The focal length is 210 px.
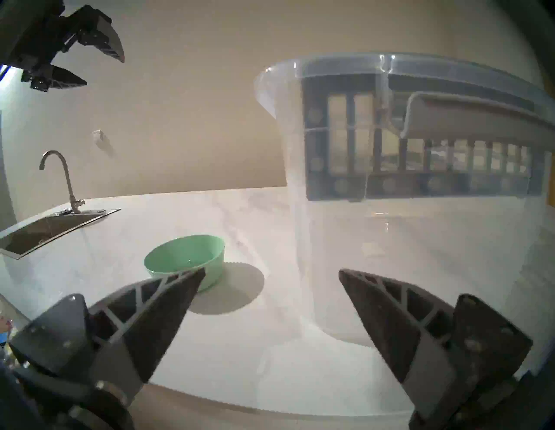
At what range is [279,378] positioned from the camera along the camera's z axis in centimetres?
16.3

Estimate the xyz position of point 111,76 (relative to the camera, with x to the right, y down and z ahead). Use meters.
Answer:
(-1.047, -0.873, 1.120)

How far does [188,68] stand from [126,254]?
3.687ft

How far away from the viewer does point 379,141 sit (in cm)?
13.2

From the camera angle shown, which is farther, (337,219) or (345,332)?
(345,332)

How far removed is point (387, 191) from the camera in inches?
5.66

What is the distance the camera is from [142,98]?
1.15 meters

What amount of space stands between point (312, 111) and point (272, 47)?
1167 millimetres

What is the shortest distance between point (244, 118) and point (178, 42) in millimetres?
588

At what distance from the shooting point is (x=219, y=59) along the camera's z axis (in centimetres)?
103.9

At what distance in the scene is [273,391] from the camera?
153mm

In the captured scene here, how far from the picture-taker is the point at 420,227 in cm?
15.1

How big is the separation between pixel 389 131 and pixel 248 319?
0.23 metres

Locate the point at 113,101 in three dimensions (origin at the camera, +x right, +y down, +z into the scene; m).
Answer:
(-1.035, -0.715, 1.174)

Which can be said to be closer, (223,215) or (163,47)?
(223,215)

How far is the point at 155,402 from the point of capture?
0.14 meters

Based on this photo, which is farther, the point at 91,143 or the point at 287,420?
the point at 91,143
